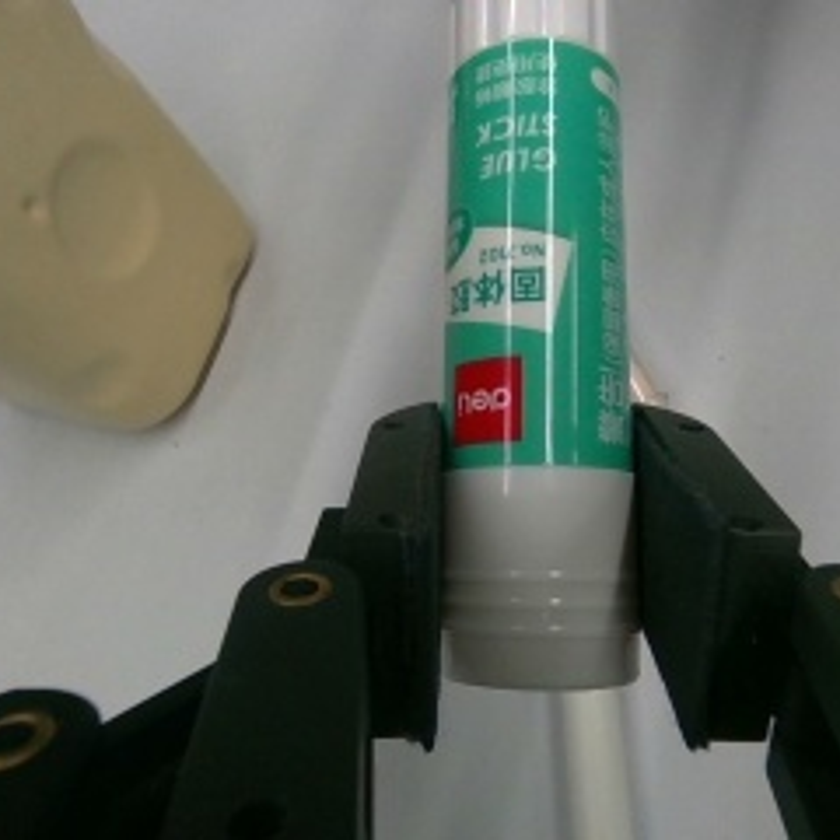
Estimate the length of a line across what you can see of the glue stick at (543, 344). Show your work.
Physical size ~ 2.0 cm
Opposite edges: (446, 344), (624, 344)
Apparent size = 624 - 446 = 178 px
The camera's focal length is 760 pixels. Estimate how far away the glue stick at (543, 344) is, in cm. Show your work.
Depth = focal length * physical size / apparent size = 760 * 2.0 / 178 = 8.5 cm
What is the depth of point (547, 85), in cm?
8.5
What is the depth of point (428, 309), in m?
0.228
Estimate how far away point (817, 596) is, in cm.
6.8
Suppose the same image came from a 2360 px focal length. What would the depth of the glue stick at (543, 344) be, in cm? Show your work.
Depth = focal length * physical size / apparent size = 2360 * 2.0 / 178 = 26.5 cm
